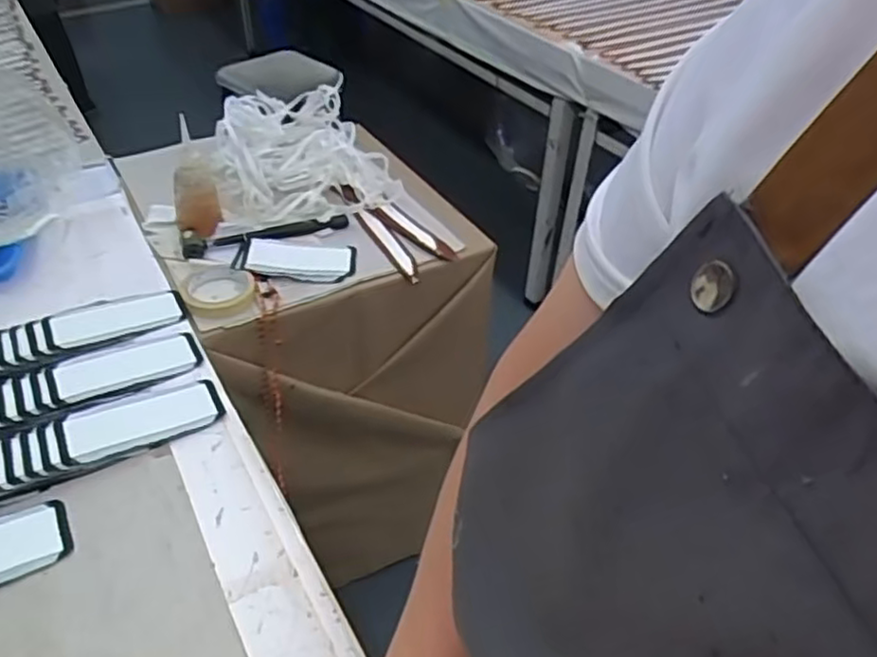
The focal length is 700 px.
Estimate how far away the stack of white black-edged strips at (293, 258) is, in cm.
98.9
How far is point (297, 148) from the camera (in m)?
1.05
